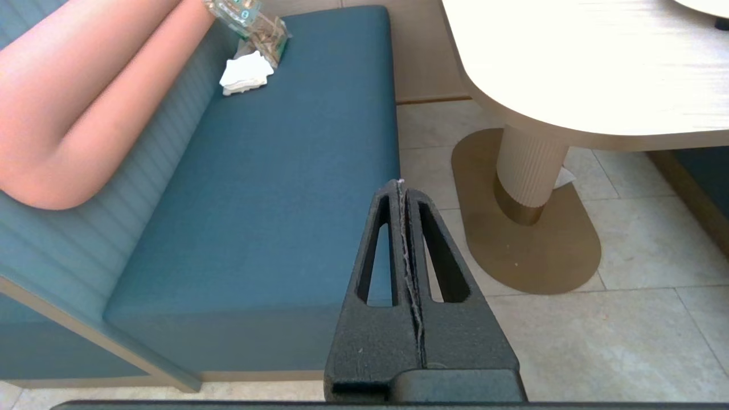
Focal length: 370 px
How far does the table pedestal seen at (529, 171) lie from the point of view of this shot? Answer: Maybe 102.9 centimetres.
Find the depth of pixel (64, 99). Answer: Approximately 55.5 centimetres.
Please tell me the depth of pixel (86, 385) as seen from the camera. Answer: It's roughly 97.8 centimetres from the lens.
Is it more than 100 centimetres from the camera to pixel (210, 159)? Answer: No
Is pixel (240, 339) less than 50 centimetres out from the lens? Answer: No
